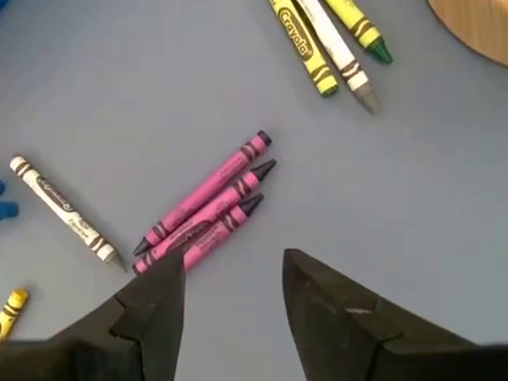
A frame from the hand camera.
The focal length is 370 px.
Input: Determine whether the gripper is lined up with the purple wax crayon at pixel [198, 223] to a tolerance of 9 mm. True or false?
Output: False
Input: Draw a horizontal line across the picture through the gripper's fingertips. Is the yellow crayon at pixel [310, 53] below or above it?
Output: Above
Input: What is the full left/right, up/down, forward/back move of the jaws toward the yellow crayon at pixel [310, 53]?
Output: Right by 40 mm / up by 62 mm / forward by 93 mm
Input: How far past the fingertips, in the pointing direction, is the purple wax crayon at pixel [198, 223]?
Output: 76 mm
